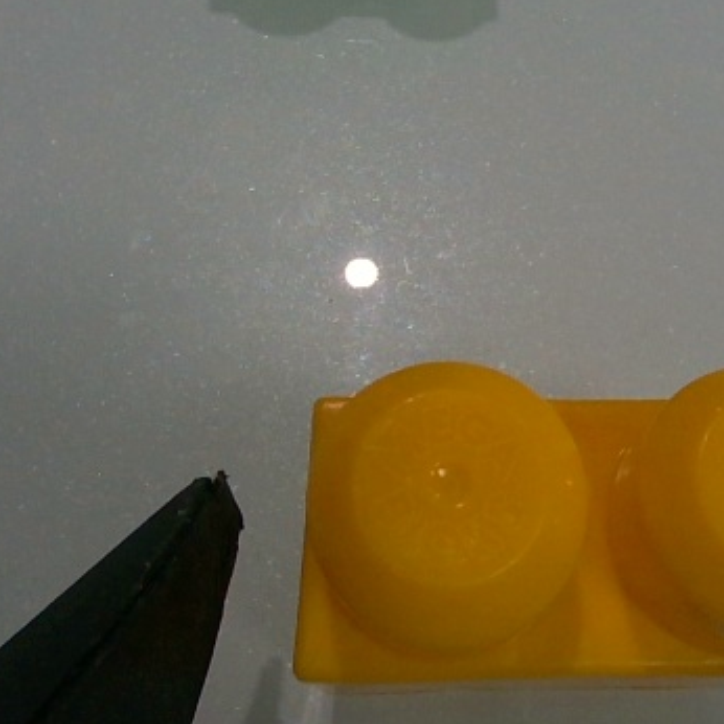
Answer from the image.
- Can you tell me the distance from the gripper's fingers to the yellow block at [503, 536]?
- 27 mm
